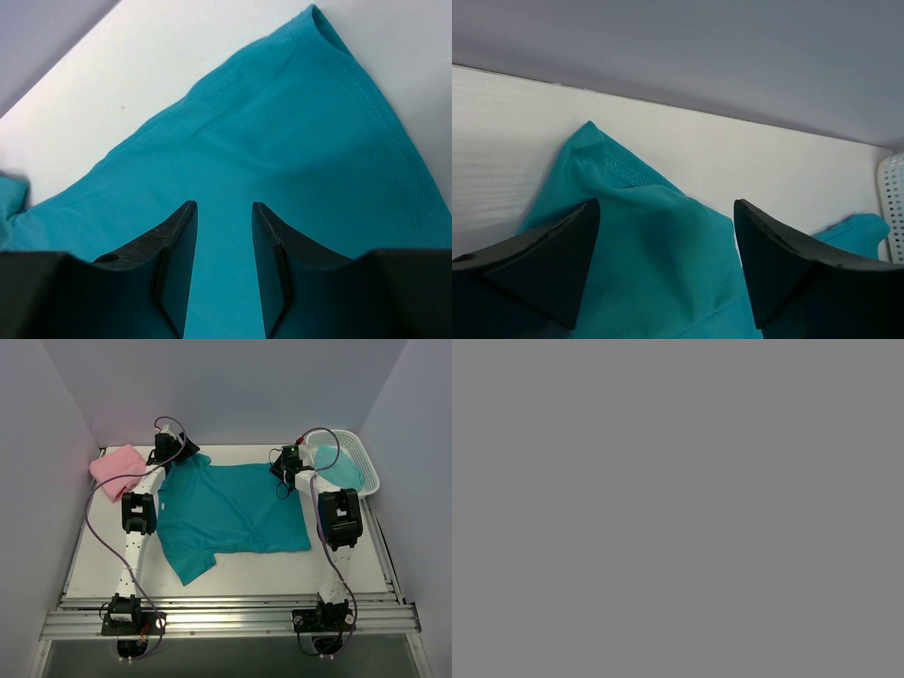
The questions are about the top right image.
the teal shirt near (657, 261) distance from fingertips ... 3.5 centimetres
